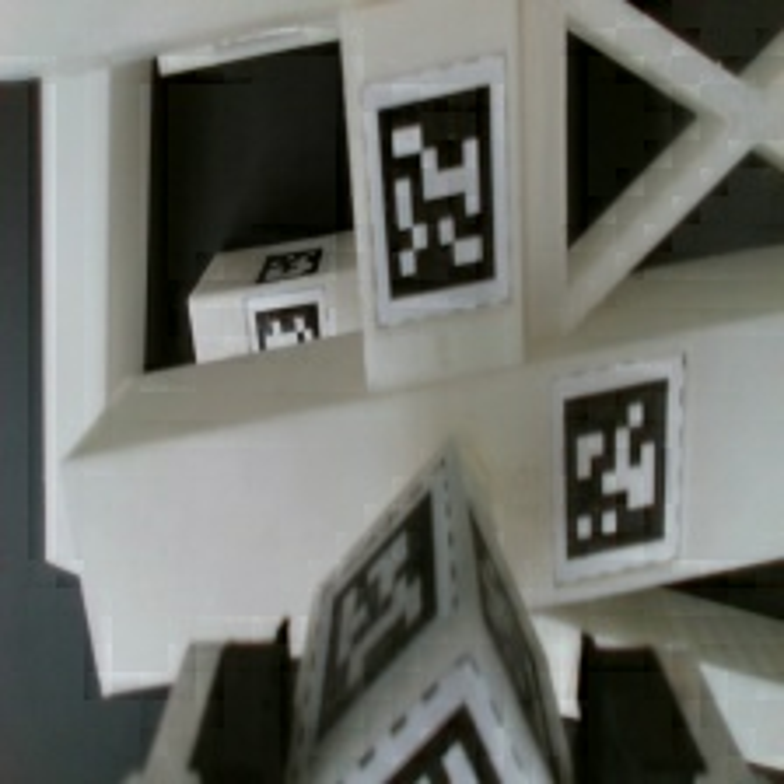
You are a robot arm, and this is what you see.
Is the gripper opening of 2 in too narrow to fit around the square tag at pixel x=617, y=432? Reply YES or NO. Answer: NO
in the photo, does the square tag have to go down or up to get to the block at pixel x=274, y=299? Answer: up
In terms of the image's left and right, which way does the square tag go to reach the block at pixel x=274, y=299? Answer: left
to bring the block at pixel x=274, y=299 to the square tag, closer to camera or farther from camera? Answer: closer
